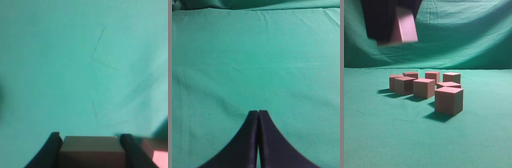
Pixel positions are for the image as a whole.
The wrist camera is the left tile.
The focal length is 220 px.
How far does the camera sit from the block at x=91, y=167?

It's about 9.3cm away.

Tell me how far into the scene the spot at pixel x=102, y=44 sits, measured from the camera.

Looks like 20.1cm.

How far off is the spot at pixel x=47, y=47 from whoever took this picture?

That's 19.9cm.

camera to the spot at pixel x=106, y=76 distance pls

20.5cm or so.

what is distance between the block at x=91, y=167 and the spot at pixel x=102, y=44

My estimate is 12.9cm.

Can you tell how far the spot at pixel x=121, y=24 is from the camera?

Its depth is about 19.9cm.

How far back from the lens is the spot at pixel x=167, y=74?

20.8cm, roughly.

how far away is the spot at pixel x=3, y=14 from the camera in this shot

About 19.7cm.

